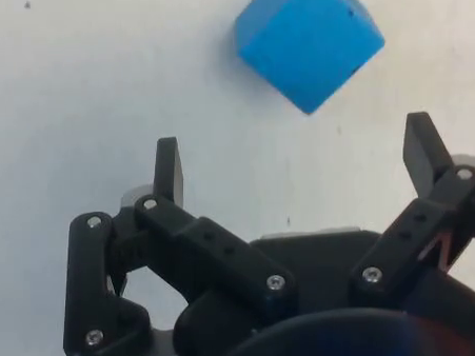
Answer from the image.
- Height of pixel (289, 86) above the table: 5.1 centimeters
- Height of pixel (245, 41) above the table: 4.4 centimeters
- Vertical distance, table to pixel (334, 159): 0.0 centimeters
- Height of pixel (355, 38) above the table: 5.1 centimeters
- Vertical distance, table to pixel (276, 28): 5.1 centimeters
